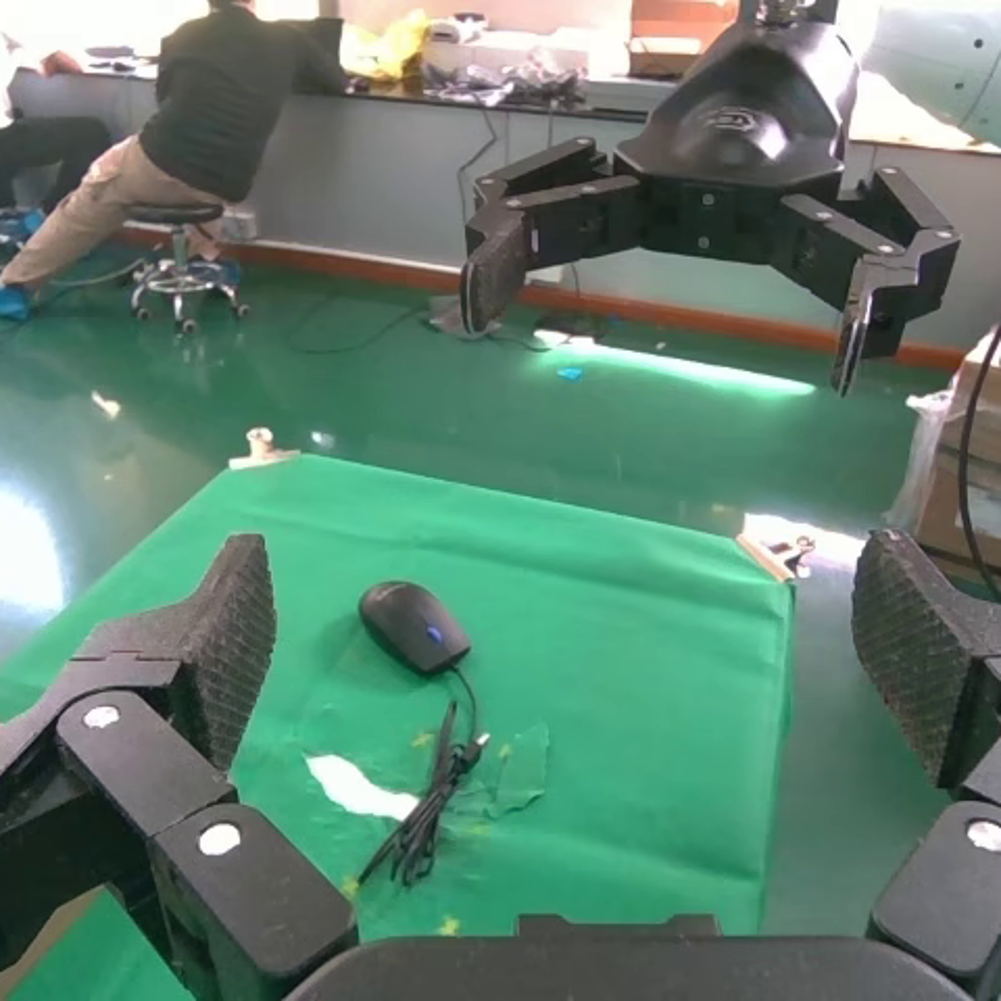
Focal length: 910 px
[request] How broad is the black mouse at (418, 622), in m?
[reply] I'd estimate 0.058 m.
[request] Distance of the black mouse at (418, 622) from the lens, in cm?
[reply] About 70.9 cm from the camera.
